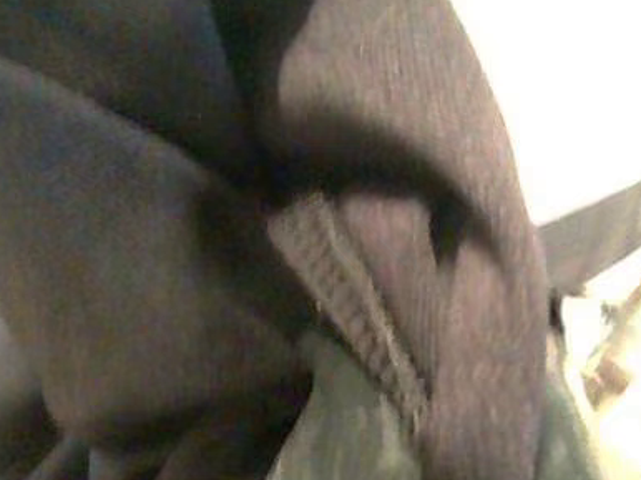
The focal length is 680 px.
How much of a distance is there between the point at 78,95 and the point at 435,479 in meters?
0.06

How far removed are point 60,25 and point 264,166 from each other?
0.03 metres

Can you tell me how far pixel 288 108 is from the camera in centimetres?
7.4

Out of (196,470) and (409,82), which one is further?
(196,470)

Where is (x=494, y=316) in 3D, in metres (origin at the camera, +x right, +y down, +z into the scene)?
(0.016, 0.007, 0.060)

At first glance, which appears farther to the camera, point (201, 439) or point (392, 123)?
point (201, 439)

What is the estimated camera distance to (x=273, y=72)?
75 millimetres

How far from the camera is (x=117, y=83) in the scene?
0.257 ft

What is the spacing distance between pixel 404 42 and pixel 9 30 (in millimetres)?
42

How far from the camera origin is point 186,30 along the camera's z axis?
2.97 inches

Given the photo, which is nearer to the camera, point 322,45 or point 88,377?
point 322,45

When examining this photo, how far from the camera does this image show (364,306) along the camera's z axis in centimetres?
6.5

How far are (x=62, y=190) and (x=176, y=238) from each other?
0.01m

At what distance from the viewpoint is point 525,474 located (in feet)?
0.18

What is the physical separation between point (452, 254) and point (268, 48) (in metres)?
0.03

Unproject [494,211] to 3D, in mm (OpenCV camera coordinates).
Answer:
(16, -3, 64)

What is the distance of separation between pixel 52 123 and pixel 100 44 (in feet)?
0.03

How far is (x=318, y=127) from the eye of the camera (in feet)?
0.24

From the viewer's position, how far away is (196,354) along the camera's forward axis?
86 mm

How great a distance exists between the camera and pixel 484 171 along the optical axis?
0.217 feet

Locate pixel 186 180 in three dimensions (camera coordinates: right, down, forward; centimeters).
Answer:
(-1.5, -0.7, 8.0)
